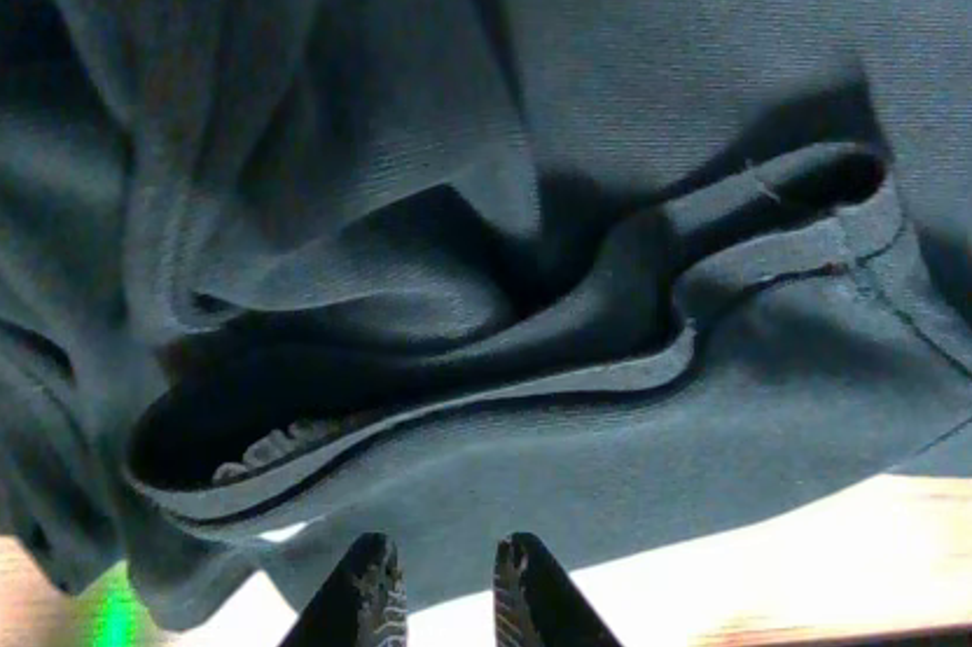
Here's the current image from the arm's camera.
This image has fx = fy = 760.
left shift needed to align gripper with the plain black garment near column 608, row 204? No.
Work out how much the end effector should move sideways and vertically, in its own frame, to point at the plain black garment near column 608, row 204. Right: 3.1 cm; up: 2.6 cm.
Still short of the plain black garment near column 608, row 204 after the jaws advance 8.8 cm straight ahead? No.
